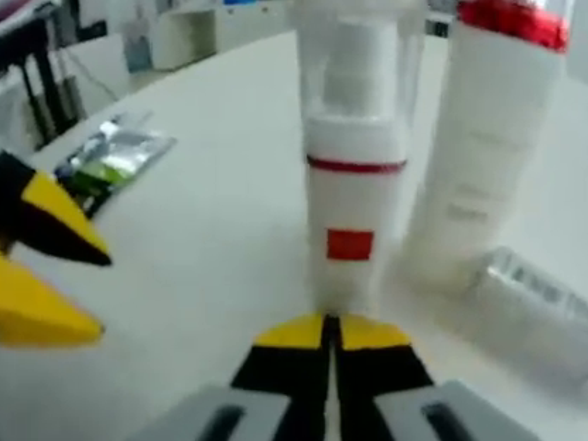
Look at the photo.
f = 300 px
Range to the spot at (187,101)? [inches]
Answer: 13.0 in
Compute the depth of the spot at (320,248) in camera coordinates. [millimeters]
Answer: 102 mm
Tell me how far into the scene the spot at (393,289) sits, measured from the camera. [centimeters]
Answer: 13.8 cm
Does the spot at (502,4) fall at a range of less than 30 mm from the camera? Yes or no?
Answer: no
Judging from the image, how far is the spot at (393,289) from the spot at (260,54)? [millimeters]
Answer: 511 mm
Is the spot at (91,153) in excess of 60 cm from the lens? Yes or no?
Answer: no
